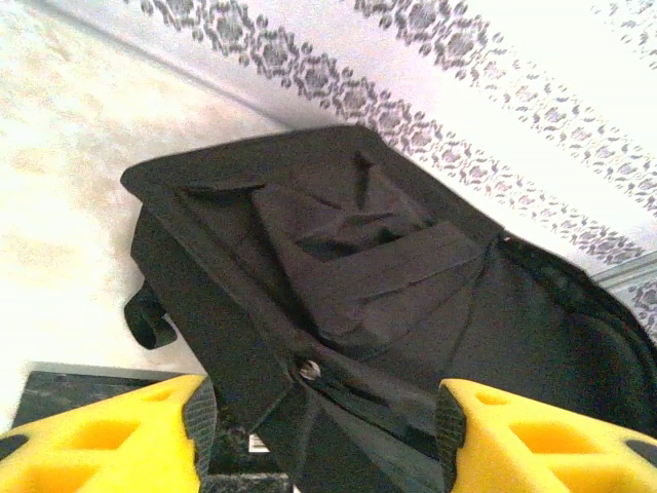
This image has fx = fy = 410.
Prompt: Does pixel (346, 38) lie farther from the camera than pixel (593, 154)? Return a boolean.
Response: False

Prompt: Taking pixel (369, 150) as the reference, how far behind it is pixel (320, 96) in depth? Tell me briefly.
Response: It's 0.095 m farther away.

Prompt: What's the camera's distance to pixel (526, 448)? Tell me briefly.
Response: Roughly 0.062 m from the viewpoint.

Prompt: depth from camera for pixel (299, 54)
Tell me briefly.
Response: Looks like 0.496 m.

Prompt: Taking depth into account, what's the distance between pixel (369, 150) and pixel (346, 38)? Tell me briefly.
Response: They're about 0.144 m apart.

Prompt: How far is pixel (478, 103) from me, looking through this camera? Tell me briefly.
Response: It's 0.537 m away.

Prompt: Using depth, how far is pixel (478, 103) from pixel (299, 54)? Tell me briefly.
Response: Straight line: 0.246 m.

